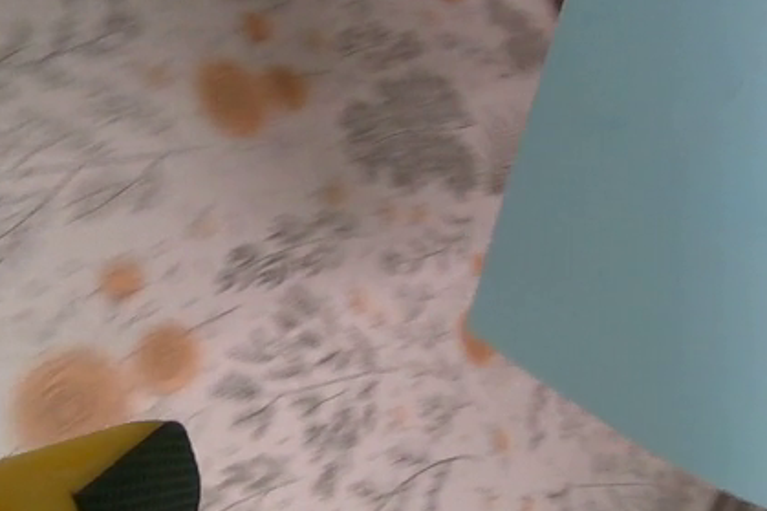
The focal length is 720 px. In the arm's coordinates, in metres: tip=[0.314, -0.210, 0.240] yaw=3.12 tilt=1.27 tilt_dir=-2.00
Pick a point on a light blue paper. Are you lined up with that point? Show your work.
Light blue paper: at (727, 105)
Going straight down, the gripper lands: below the picture
Gap right in the picture: about 0.079 m
Gap up in the picture: about 0.105 m
Picture right, in the arm's axes = (cos(yaw), sin(yaw)) = (cos(3.12), sin(3.12)) = (-1.000, 0.022)
Picture up, in the arm's axes = (-sin(yaw), cos(yaw)) = (-0.022, -1.000)
Move = gap right * picture right + gap up * picture up = 0.079 * (-1.000, 0.022) + 0.105 * (-0.022, -1.000) = (-0.081, -0.103) m
New position = tip + move = (0.314, -0.210) + (-0.081, -0.103) = (0.233, -0.313) m
Length of the move = sqrt((-0.081)^2 + (-0.103)^2) = 0.131 m
Lined up (within 0.02 m)? 0.131 >= 0.02, so no
